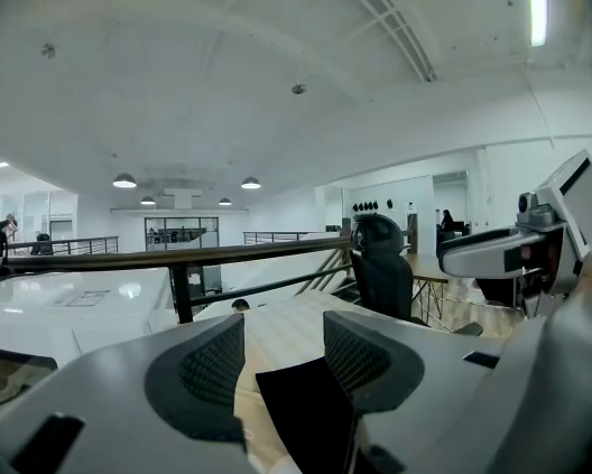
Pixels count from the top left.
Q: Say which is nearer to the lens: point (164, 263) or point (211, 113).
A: point (164, 263)
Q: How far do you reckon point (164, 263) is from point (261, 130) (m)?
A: ~3.63 meters
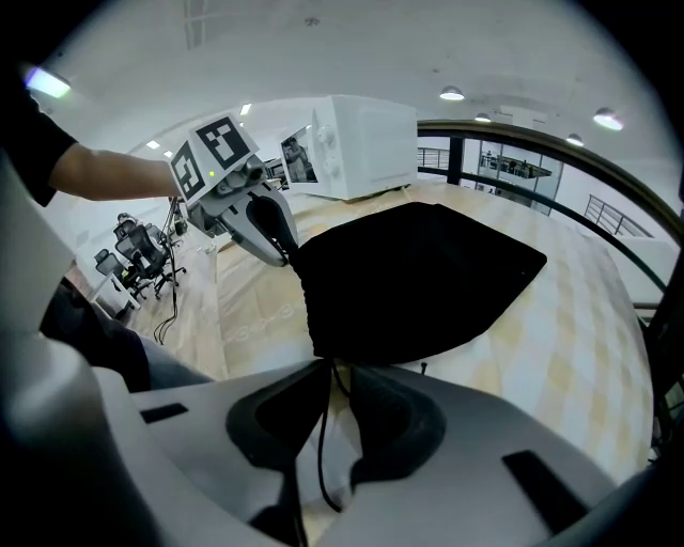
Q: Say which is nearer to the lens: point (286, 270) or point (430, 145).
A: point (286, 270)
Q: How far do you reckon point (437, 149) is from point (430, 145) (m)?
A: ~0.44 meters
